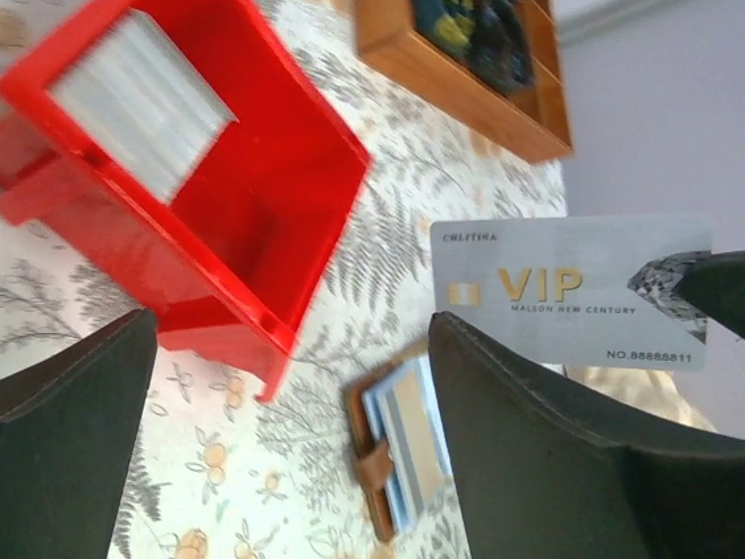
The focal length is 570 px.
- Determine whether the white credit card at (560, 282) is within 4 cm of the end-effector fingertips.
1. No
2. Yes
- 1. No
